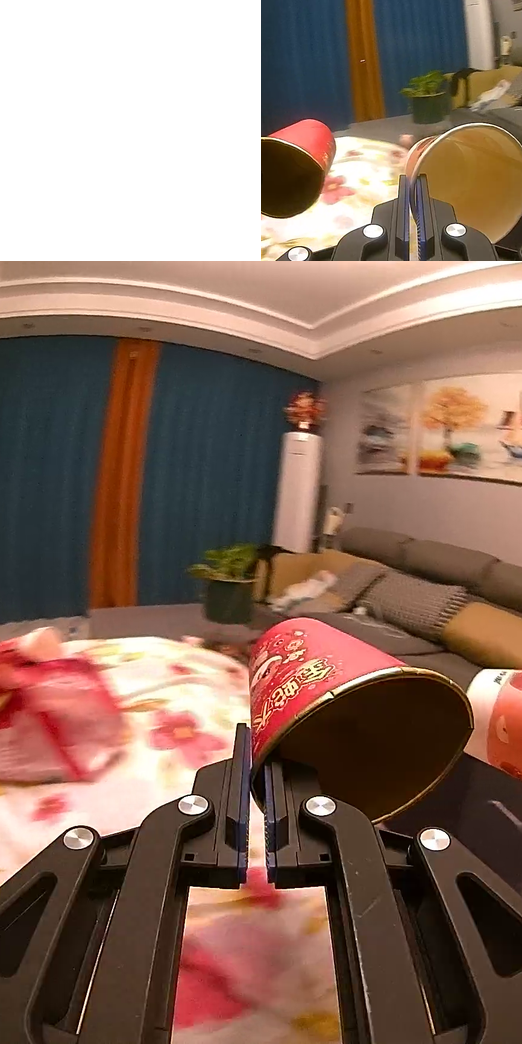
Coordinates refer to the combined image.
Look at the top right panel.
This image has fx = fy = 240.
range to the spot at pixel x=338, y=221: 1.0 feet
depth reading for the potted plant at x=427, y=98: 4.0 feet
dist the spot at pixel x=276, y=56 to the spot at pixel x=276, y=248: 10.2 feet
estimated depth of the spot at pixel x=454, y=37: 10.3 feet
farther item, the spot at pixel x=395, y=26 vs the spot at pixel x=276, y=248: the spot at pixel x=395, y=26
